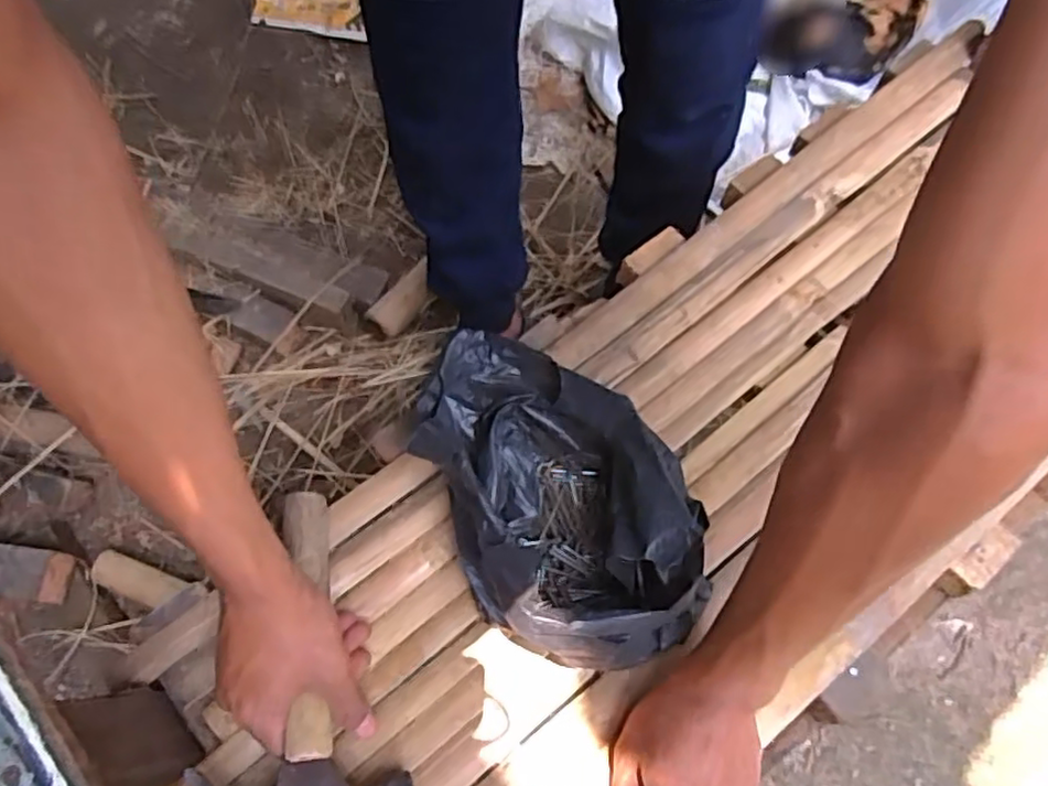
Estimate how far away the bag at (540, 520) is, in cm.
45.8
